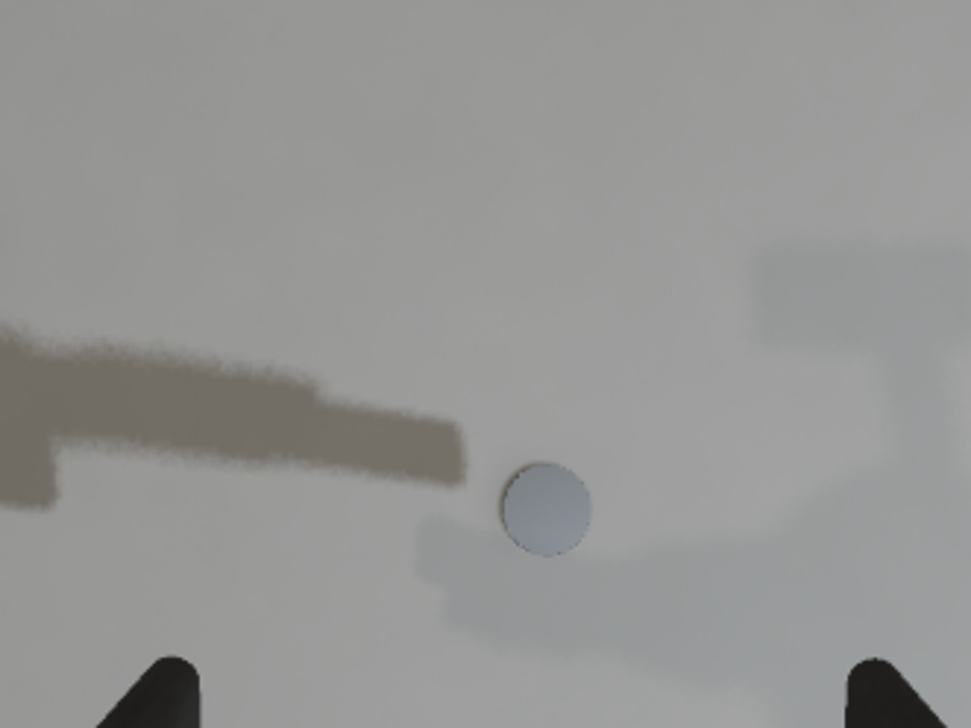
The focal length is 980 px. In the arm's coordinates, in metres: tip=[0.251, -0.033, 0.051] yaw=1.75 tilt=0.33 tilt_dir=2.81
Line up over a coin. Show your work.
Coin: pixel (547, 509)
Where the gripper would land: (456, 627)
Error right in the picture ≈ 0.021 m
Error up in the picture ≈ 0.027 m
Picture right, in the arm's axes = (cos(yaw), sin(yaw)) = (cos(1.75), sin(1.75)) = (-0.178, 0.984)
Picture up, in the arm's axes = (-sin(yaw), cos(yaw)) = (-0.984, -0.178)
Move = error right × picture right + error up × picture up = 0.021 × (-0.178, 0.984) + 0.027 × (-0.984, -0.178) = (-0.030, 0.016) m
Goal = tip + move = (0.251, -0.033) + (-0.030, 0.016) = (0.221, -0.017) m
Length of the move = √((-0.030)² + 0.016²) = 0.034 m
Lined up to begin with (within 0.02 m)? 0.034 ≥ 0.02, so no
